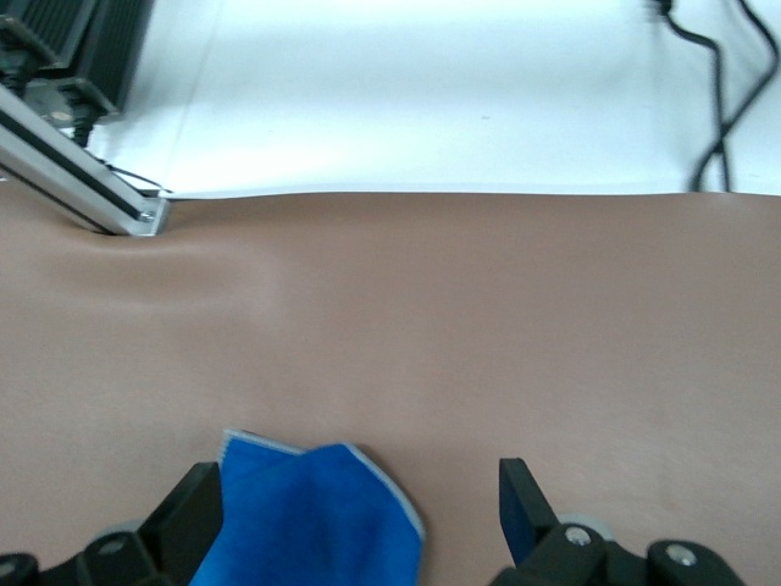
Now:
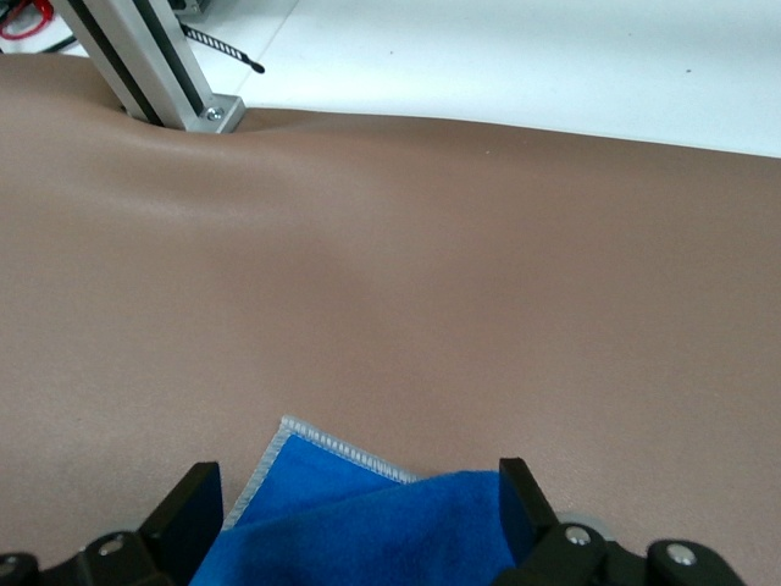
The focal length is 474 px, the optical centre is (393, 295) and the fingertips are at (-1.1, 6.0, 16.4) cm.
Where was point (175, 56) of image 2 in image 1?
[104, 188]
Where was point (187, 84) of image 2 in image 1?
[120, 202]
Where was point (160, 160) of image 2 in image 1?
[116, 262]
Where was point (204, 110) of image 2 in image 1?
[139, 215]
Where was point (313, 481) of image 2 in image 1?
[250, 463]
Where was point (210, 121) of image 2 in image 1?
[146, 223]
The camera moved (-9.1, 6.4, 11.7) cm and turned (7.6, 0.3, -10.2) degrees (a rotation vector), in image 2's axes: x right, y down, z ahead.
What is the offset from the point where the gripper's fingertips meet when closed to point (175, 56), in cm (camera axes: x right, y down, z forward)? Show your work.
Same point in image 1: (104, 188)
Lens distortion: small
Corrected for the turn = (104, 188) rotated by (-7.6, -0.3, 10.2) degrees = (126, 204)
Disparity in y = 204 - 56 = 148 px
Pixels from centre = 204 - 295 = -91 px
Depth = (focal length * move down - pixels from centre * move ahead) / disparity = (474 * 6.4 - (-91) * 11.7) / 148 = (3033.6 - (-1064.7)) / 148 = 4098.3 / 148 = 27.7 cm
Right of the camera ~ -12.9 cm
Down from the camera ~ -14.2 cm
Offset = (right, down, depth) - fingertips = (-12.9, -14.2, 27.7) - (-1.1, 6.0, 16.4) = (-11.8, -20.2, 11.3) cm
Would the fingertips close on that exact spot? no
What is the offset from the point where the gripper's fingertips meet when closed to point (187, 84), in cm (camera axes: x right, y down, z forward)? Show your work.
Same point in image 1: (120, 202)
Lens distortion: small
Corrected for the turn = (120, 202) rotated by (-7.6, -0.3, 10.2) degrees = (138, 220)
Disparity in y = 220 - 84 = 136 px
Pixels from centre = 220 - 295 = -75 px
Depth = (focal length * move down - pixels from centre * move ahead) / disparity = (474 * 6.4 - (-75) * 11.7) / 136 = (3033.6 - (-877.5)) / 136 = 3911.1 / 136 = 28.8 cm
Right of the camera ~ -12.7 cm
Down from the camera ~ -12.9 cm
Offset = (right, down, depth) - fingertips = (-12.7, -12.9, 28.8) - (-1.1, 6.0, 16.4) = (-11.6, -18.9, 12.4) cm
Would the fingertips close on that exact spot? no
